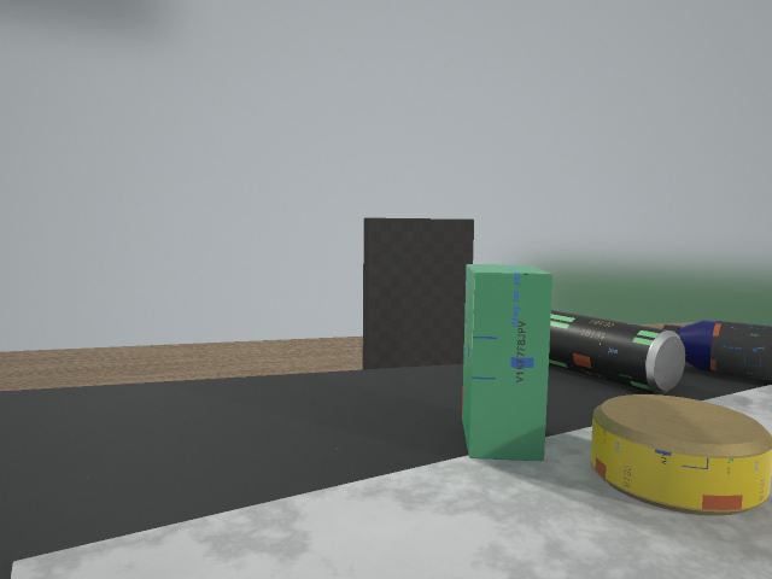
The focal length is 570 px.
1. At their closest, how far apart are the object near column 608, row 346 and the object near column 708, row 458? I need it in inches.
4.5
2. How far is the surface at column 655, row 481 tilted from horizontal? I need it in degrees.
90
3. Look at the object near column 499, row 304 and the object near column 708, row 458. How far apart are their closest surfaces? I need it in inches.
1.0
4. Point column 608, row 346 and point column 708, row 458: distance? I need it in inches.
8.9
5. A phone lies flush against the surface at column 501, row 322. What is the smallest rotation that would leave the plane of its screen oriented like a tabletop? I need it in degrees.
90
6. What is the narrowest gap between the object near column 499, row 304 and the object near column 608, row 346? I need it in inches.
5.0
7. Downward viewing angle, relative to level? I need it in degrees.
7
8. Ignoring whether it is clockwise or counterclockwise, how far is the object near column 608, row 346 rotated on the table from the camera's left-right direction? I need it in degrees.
57
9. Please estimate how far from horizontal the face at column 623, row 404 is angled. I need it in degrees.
0
